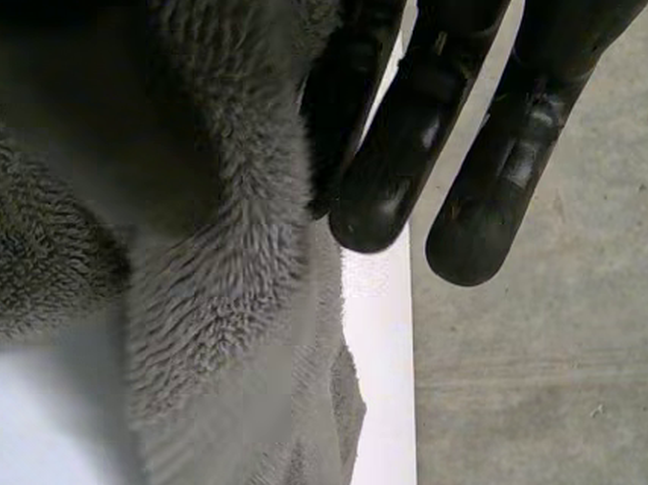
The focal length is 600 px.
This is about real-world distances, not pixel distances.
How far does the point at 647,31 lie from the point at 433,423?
1.415 feet

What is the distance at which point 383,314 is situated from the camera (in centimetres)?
49.8

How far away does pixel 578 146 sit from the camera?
0.583 meters

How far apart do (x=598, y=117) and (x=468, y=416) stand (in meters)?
0.309

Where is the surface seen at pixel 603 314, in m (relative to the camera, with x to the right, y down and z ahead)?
(0.232, 0.061, 0.510)

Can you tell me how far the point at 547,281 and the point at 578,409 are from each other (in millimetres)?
115

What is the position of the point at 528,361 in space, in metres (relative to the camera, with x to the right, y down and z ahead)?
(0.175, 0.102, 0.519)

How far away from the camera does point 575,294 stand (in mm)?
526

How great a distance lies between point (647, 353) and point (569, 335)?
0.058 meters

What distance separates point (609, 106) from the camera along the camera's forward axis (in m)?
0.587

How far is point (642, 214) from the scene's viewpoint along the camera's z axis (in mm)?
532

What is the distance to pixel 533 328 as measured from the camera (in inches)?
20.82

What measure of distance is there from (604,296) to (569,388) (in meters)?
0.085

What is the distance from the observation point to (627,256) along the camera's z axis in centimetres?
52.2

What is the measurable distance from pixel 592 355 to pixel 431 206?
20.8 cm

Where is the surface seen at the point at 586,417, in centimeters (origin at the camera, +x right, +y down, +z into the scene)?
(20.9, 14.0, 48.3)

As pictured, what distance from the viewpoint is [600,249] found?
1.753 ft

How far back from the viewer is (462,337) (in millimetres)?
551
